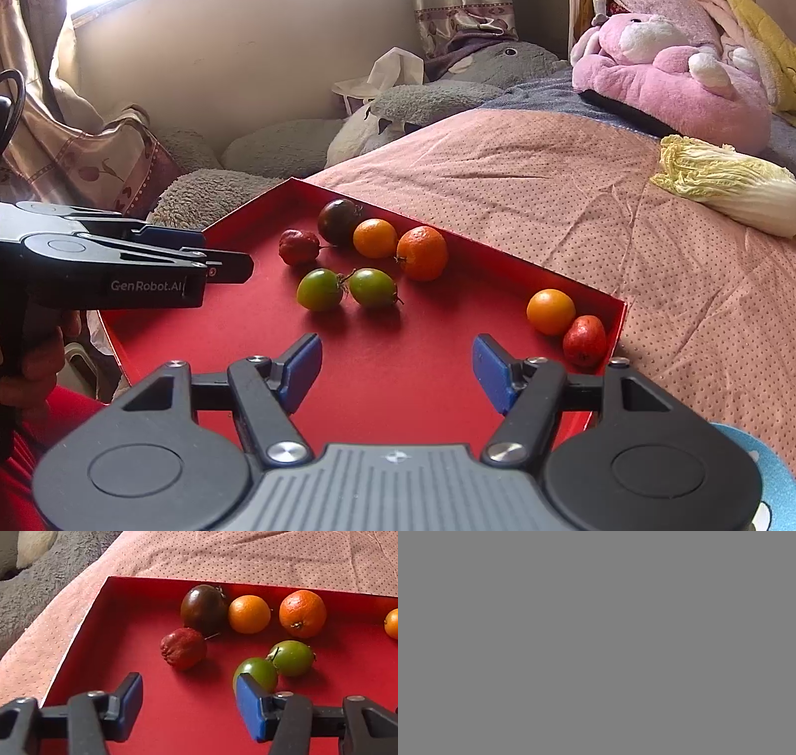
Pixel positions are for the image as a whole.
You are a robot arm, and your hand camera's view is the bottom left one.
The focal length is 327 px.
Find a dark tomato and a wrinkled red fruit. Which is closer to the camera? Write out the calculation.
Dark tomato: pixel (203, 608), depth ≈ 26.0 cm
Wrinkled red fruit: pixel (183, 648), depth ≈ 23.4 cm
Compare the depths: 23.4 < 26.0
Closer: wrinkled red fruit
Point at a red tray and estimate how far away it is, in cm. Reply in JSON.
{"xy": [176, 726], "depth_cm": 21.3}
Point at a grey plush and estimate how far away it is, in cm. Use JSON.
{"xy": [52, 564], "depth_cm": 72.8}
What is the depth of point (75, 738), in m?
0.073
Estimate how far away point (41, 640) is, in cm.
29.3
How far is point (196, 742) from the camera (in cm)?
20.4
